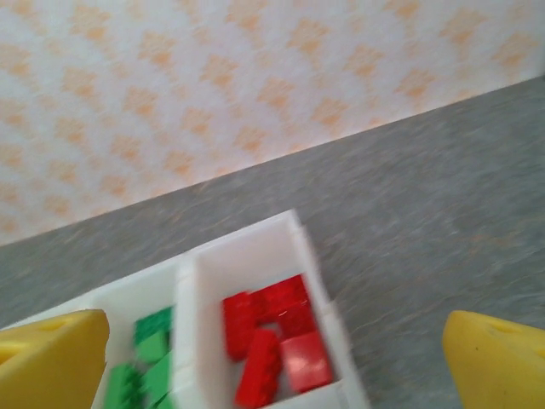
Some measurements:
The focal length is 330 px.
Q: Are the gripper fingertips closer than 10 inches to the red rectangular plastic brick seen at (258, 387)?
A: Yes.
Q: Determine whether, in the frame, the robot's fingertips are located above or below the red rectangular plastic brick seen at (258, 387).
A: Above.
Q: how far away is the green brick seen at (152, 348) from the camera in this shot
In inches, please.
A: About 13 inches.
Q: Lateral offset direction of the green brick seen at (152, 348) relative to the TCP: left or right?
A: left
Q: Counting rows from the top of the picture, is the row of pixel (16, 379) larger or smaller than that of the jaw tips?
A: Larger.
